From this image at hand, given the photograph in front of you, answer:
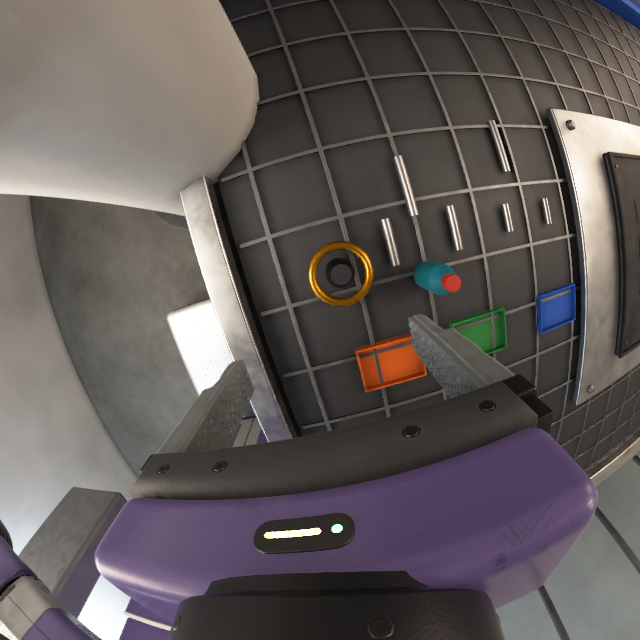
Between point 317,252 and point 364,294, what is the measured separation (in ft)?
0.355

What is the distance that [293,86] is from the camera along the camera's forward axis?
0.447m

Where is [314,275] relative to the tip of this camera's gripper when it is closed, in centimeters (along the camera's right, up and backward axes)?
(-1.5, 9.9, -30.1)

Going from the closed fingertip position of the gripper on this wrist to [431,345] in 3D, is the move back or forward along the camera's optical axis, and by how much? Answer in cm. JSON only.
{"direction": "back", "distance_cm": 4.7}

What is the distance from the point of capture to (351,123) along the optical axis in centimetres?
47.0

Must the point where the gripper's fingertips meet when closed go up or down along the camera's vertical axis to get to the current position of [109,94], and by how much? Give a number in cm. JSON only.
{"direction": "up", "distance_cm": 24.3}

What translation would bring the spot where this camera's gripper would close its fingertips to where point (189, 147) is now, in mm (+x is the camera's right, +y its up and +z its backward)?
(-204, 285, -168)

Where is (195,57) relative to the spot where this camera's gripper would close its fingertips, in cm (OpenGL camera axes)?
(-15.5, 33.9, -3.5)

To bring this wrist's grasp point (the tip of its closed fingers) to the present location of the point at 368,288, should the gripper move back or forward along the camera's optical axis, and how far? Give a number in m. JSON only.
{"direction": "forward", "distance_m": 0.306}

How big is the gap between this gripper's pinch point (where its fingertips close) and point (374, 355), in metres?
0.417

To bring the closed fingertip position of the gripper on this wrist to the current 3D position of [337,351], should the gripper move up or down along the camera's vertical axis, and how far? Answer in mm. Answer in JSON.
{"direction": "down", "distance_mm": 42}

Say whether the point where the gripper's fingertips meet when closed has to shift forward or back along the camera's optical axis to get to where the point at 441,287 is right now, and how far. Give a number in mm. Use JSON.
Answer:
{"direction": "forward", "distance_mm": 269}

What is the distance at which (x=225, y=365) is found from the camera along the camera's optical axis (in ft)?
4.080

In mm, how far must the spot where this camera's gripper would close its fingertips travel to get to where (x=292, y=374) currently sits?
427

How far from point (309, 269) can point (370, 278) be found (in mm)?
105

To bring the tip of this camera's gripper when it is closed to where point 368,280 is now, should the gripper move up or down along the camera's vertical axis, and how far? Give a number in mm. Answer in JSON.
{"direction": "up", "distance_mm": 91}

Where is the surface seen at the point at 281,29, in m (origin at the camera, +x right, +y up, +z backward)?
(-0.085, 0.645, -0.401)

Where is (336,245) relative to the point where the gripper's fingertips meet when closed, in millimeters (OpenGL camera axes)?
(22, 148, -286)

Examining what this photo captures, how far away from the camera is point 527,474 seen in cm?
3.8

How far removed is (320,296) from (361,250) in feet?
0.346
